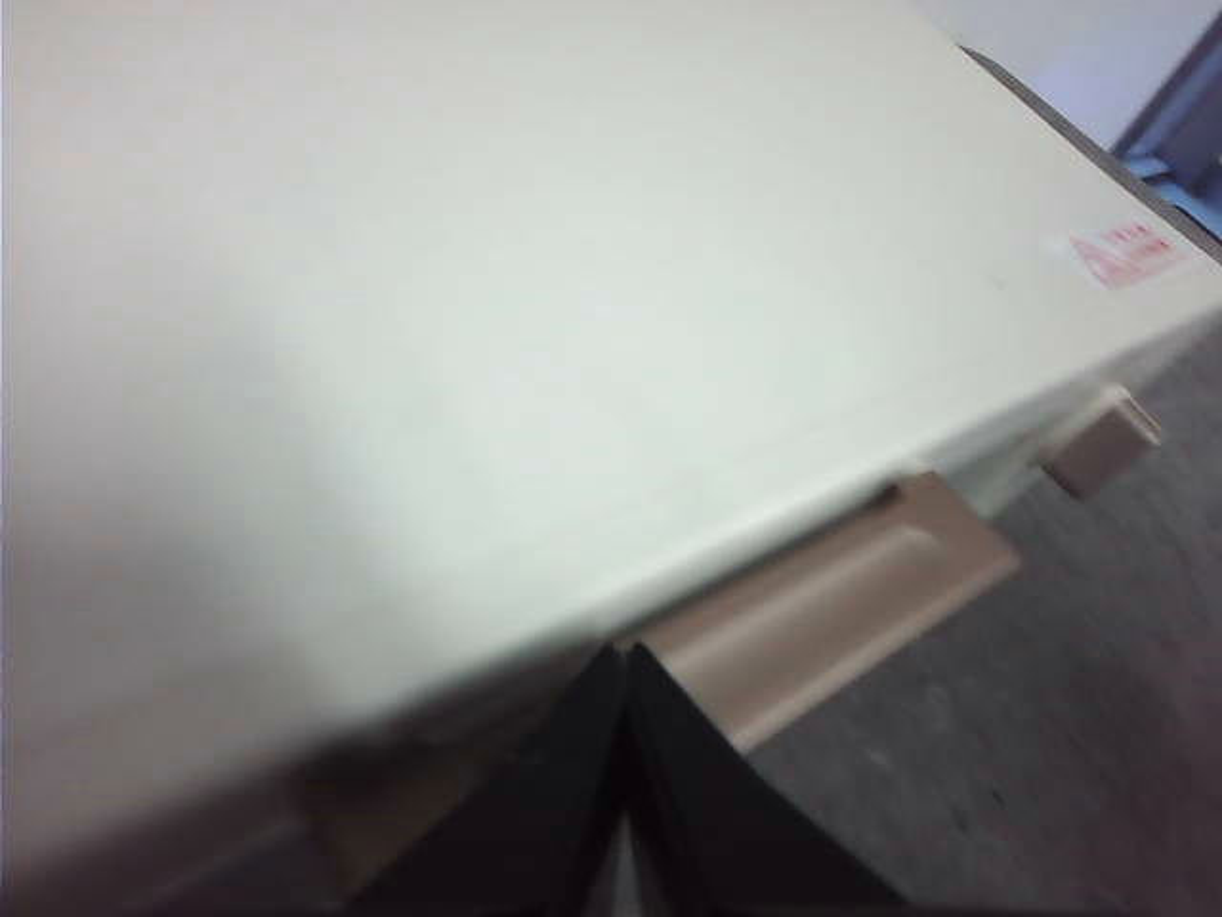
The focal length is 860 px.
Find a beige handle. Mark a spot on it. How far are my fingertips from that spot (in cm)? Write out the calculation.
Where the fingertips would meet: at (632, 668), depth ≈ 12.3 cm
Beige handle: at (766, 644), depth ≈ 14.2 cm
Ahead = object depth - fingertip depth = 14.2 - 12.3 = 1.9 cm
Right of the fingertips ≈ 2.2 cm
Down from the fingertips ≈ 0.1 cm
Total distance = √(ahead² + right² + down²) = √(1.9² + 2.2² + 0.1²) = 2.9 cm
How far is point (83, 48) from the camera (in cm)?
17.4
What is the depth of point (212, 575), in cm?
11.3
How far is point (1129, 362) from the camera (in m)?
0.23
